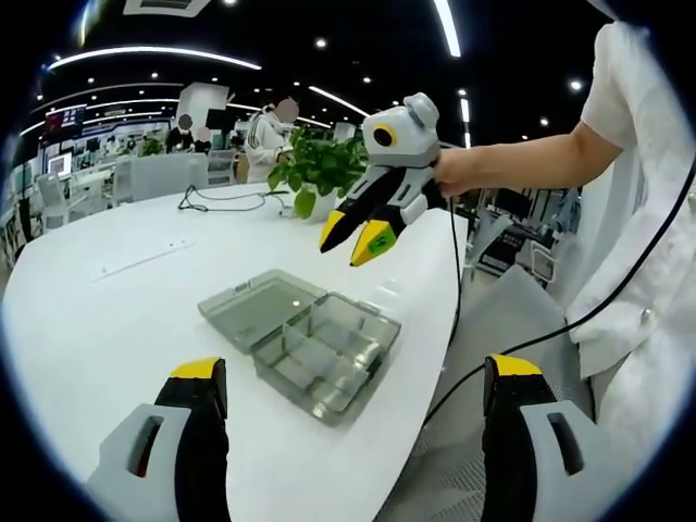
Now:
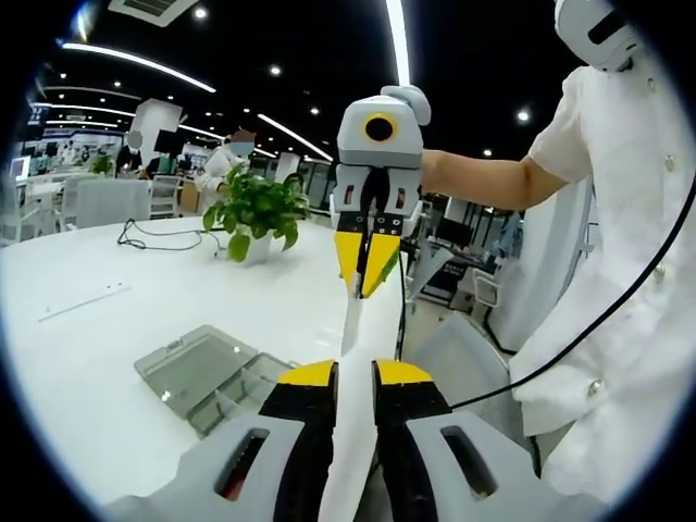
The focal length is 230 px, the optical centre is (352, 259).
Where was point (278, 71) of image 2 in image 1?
[324, 43]
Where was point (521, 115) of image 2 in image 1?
[574, 84]
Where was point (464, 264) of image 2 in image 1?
[523, 236]
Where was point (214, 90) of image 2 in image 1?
[260, 67]
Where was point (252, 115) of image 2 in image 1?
[303, 88]
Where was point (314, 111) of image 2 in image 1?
[367, 80]
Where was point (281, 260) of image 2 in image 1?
hidden
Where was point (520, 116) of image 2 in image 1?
[573, 85]
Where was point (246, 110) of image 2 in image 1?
[296, 83]
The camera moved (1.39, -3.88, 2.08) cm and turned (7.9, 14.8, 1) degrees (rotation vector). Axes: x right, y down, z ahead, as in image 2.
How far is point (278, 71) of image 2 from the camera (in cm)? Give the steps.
In image 1: (324, 43)
Lens distortion: too large to triangulate
Estimated depth ≈ 267.8 cm
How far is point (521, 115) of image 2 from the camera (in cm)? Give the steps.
In image 1: (574, 84)
Lens distortion: too large to triangulate
Estimated depth ≈ 205.9 cm
